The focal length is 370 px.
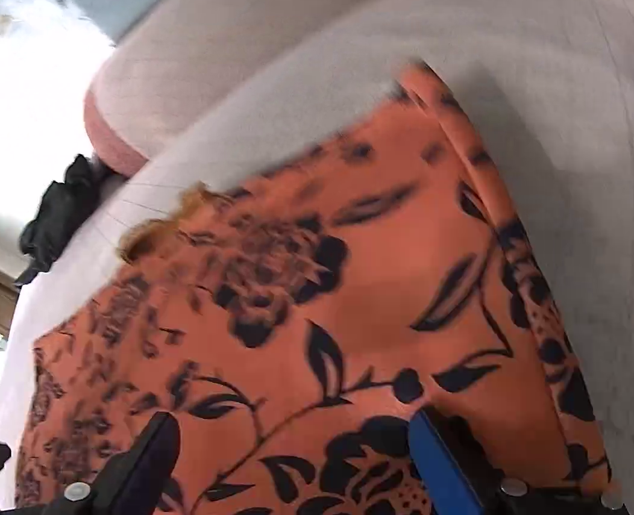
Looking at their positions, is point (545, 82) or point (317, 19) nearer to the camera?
point (545, 82)

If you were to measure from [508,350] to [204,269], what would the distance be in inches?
7.41

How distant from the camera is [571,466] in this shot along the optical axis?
67 millimetres

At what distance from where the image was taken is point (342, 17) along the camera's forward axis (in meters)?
0.48

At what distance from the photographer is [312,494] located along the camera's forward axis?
0.10 m

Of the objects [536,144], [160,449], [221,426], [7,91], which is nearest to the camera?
[160,449]

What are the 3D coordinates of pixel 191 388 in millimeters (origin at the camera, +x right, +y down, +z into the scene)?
(-63, 65, 169)

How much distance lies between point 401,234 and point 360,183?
5.0 cm

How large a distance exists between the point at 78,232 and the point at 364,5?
0.71m

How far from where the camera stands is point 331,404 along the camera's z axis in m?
0.12

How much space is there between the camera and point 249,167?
33.6 centimetres

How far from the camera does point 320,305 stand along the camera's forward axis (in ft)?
0.51

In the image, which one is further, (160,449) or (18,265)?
(18,265)

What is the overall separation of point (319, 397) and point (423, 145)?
125mm

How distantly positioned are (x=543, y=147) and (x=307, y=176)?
139 mm

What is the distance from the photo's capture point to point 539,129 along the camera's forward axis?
17.2 cm

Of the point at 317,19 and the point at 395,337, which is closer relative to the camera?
the point at 395,337

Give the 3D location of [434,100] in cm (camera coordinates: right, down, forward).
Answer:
(5.8, -7.8, 16.4)

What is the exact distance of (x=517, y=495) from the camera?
5.8 centimetres

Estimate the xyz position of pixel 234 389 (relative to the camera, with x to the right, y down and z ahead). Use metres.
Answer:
(-0.037, 0.059, 0.155)

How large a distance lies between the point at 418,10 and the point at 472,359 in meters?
0.41

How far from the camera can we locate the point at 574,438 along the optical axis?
71 mm

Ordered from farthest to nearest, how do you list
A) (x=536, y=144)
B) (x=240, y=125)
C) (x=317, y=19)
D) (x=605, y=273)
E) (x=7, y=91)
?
(x=7, y=91) → (x=317, y=19) → (x=240, y=125) → (x=536, y=144) → (x=605, y=273)
